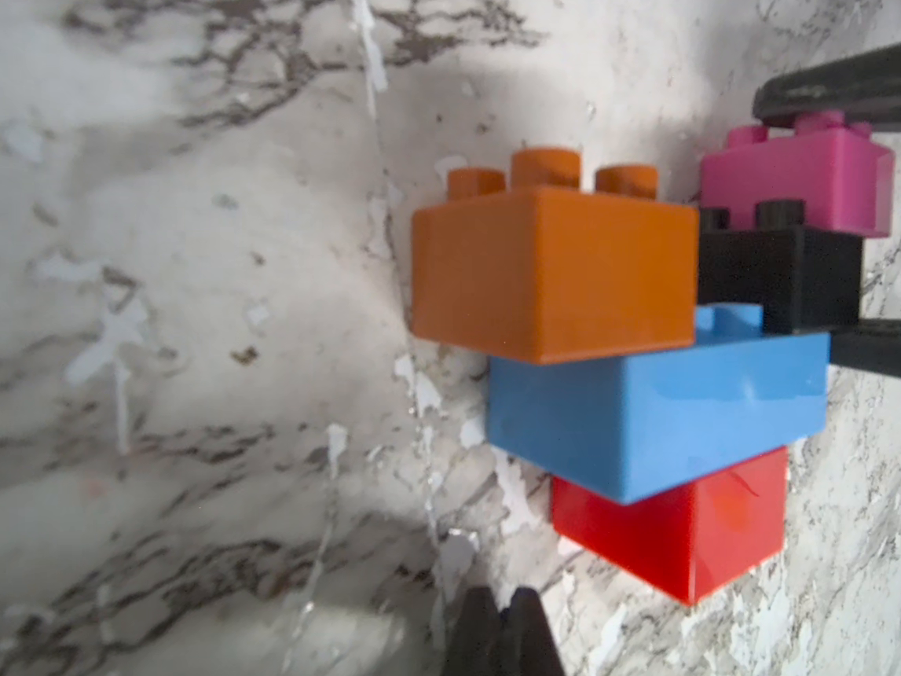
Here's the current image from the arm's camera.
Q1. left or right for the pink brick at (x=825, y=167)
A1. Right

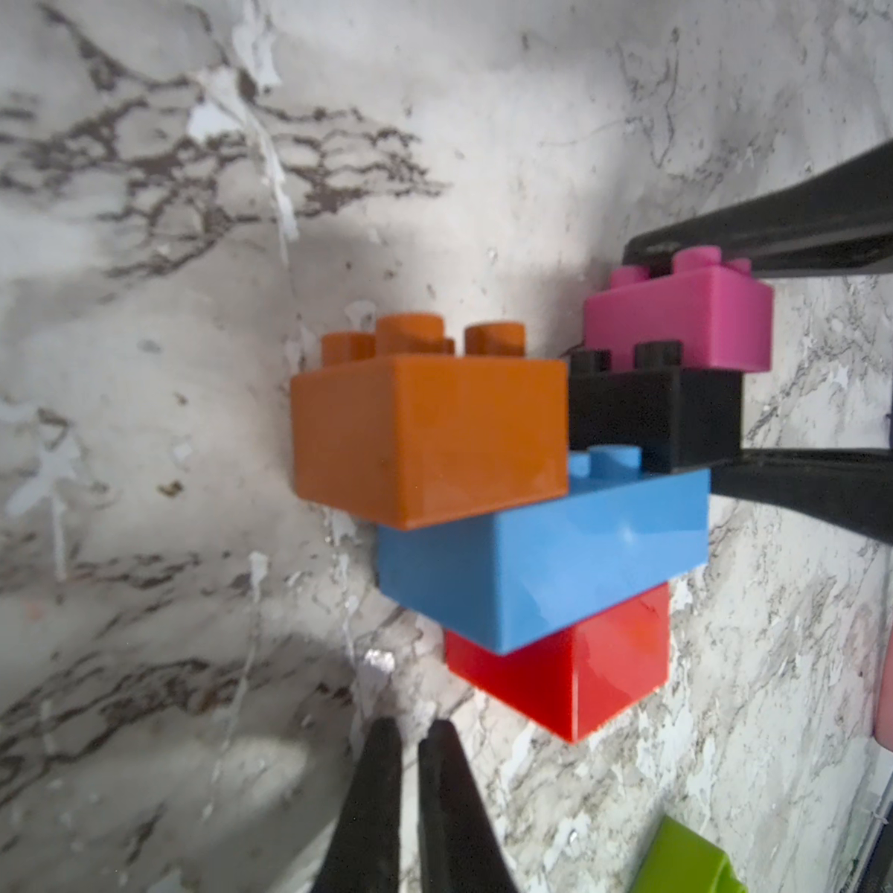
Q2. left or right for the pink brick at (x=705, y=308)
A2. Right

